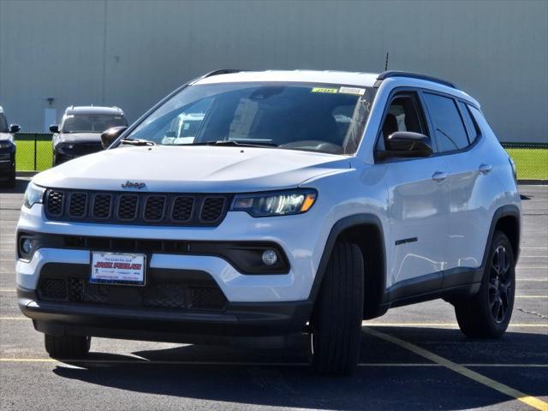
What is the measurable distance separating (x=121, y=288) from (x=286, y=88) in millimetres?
2064

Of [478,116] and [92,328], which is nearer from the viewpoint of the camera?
[92,328]

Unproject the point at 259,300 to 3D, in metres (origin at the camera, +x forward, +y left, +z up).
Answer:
(6.41, 0.07, -0.47)

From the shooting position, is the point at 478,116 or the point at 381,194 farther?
the point at 478,116

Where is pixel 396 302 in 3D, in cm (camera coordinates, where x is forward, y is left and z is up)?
(770, -74, -58)

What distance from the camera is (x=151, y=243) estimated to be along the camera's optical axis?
252 inches

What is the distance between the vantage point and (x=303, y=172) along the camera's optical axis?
670 cm

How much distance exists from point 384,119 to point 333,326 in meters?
1.57

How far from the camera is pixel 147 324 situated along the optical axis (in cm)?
644

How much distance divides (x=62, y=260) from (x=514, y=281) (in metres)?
4.07

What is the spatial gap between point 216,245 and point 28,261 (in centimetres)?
112

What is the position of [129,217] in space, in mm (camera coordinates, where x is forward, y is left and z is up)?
(6484, 729, -58)

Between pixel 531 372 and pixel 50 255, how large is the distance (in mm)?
2889

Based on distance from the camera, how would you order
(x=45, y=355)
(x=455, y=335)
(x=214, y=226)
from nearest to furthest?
(x=214, y=226)
(x=45, y=355)
(x=455, y=335)

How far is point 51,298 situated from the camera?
6.73 metres

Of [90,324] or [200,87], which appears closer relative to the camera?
[90,324]

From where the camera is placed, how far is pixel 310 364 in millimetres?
7082

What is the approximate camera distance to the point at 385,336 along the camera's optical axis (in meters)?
8.98

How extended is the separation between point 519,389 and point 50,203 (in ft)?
8.83

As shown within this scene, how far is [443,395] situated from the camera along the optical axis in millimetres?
6648

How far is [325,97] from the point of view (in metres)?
7.84

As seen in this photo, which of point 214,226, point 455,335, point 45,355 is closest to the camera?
point 214,226

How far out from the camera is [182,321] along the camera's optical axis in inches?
252
